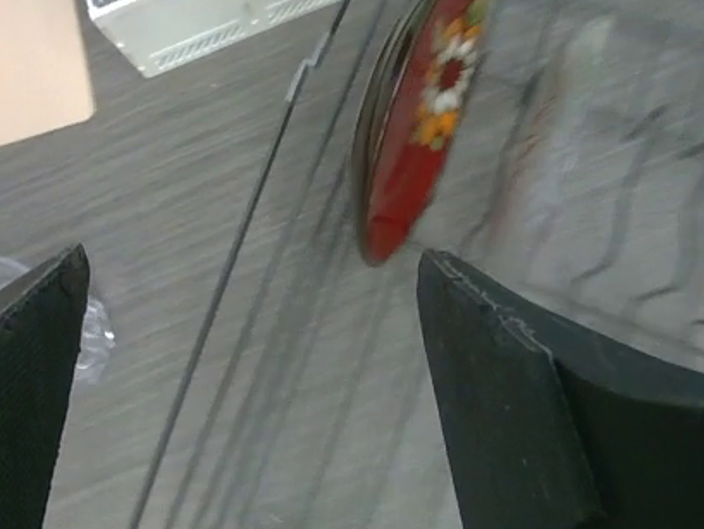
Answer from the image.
Counting only the direction the gripper points, the dish rack at x=630, y=181 is ahead of the jaw tips by 16.2 centimeters.
Relative to the gripper, the dish rack at x=630, y=181 is on the right.
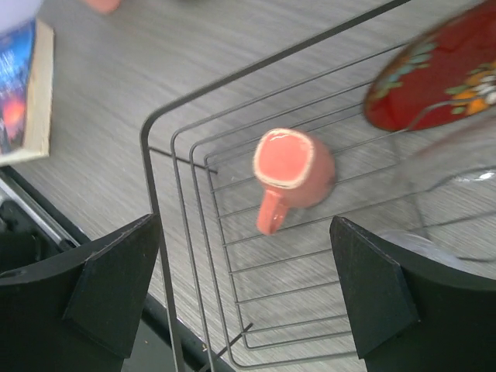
Counting only the direction the gripper points, the handled pink mug at x=293, y=164 is ahead of the jaw tips by 7.0 centimeters.
Relative to the gripper, the red flowered plate at x=448, y=65 is on the right.
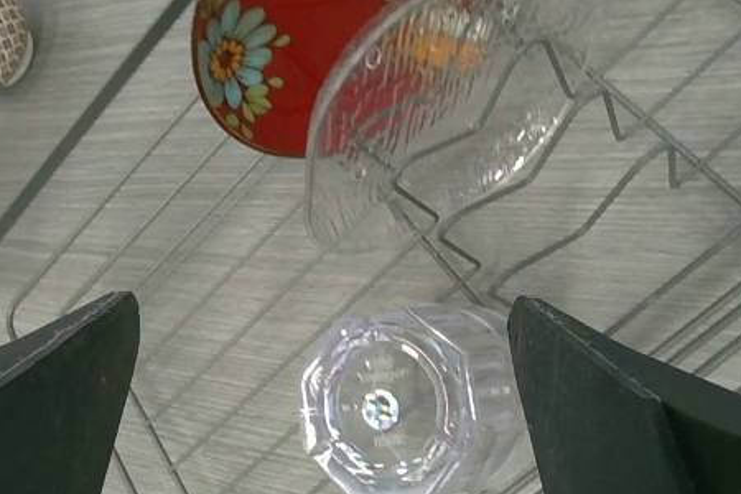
Counting only the direction the gripper points, the dish rack at x=685, y=219 is ahead of the jaw tips by 10.5 centimeters.
Relative to the gripper, the dish rack at x=685, y=219 is on the right.
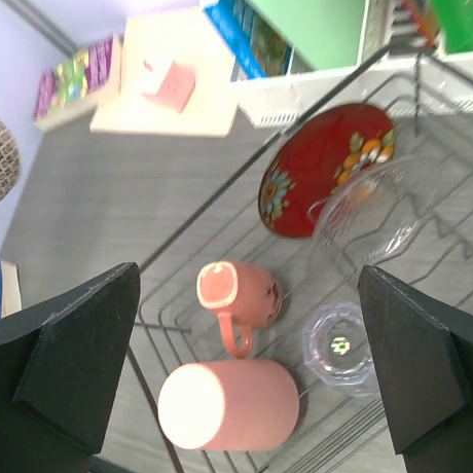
Counting only the direction the gripper points, the pink cup at x=228, y=405 is ahead of the jaw tips by 0.7 centimeters.
Relative to the gripper, the plate at x=350, y=138 is on the right.
